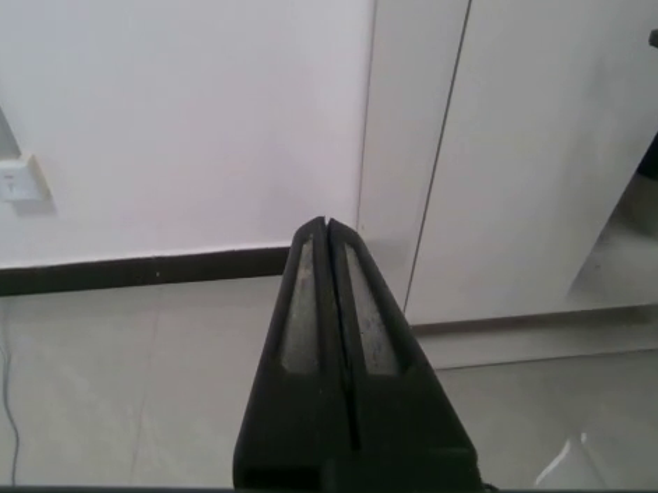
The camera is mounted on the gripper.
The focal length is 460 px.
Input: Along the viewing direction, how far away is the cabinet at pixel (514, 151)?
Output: 486 mm.
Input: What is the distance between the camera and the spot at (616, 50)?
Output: 436 mm.
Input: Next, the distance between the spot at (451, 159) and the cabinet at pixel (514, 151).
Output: 67 mm.
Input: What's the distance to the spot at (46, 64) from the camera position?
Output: 591 mm.
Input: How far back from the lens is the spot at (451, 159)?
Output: 474 mm.
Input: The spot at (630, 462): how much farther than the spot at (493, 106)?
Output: 239 mm.
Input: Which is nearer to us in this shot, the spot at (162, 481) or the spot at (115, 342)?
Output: The spot at (162, 481).
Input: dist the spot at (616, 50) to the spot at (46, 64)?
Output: 655 mm.
